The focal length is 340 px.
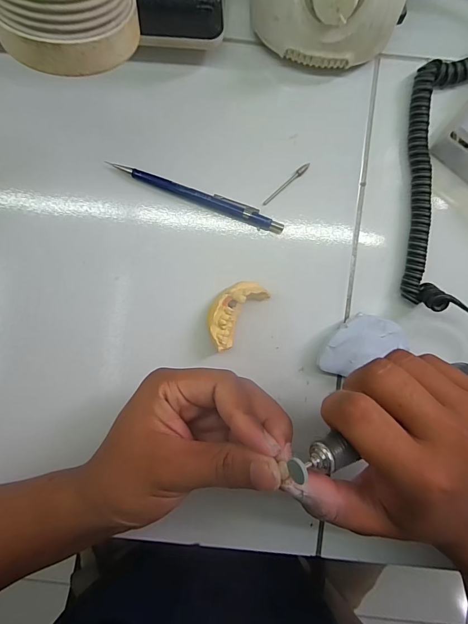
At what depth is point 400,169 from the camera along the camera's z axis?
0.863ft

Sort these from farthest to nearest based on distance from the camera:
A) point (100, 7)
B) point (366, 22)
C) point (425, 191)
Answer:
point (425, 191)
point (366, 22)
point (100, 7)

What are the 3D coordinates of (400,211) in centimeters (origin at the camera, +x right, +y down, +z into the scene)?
(12.9, -7.8, 26.6)

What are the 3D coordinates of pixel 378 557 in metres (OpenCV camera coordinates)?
(0.124, 0.210, 0.293)

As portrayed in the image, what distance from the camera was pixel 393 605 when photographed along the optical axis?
0.91 meters

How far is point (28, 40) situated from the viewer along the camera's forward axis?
0.461 ft

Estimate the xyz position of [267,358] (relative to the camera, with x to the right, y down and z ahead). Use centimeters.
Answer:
(2.7, 3.7, 27.5)

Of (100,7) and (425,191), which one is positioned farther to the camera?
(425,191)

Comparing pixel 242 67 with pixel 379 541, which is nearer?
pixel 242 67

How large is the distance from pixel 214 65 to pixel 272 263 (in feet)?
0.52

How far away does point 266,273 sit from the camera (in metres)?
0.27

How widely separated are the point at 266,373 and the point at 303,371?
0.099 ft

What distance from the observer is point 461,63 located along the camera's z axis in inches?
9.81

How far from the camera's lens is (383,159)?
0.27 metres

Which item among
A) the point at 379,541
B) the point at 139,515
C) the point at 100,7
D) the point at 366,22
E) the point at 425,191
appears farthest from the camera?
the point at 379,541

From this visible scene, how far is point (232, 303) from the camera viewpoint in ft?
0.84

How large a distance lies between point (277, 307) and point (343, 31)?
19.2 cm

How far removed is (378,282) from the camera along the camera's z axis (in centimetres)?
27.0

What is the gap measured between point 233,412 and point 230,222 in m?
0.15

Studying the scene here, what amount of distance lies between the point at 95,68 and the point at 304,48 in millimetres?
160

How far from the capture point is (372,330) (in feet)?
0.82

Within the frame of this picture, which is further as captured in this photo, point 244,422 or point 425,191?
point 425,191

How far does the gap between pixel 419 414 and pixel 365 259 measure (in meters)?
0.14
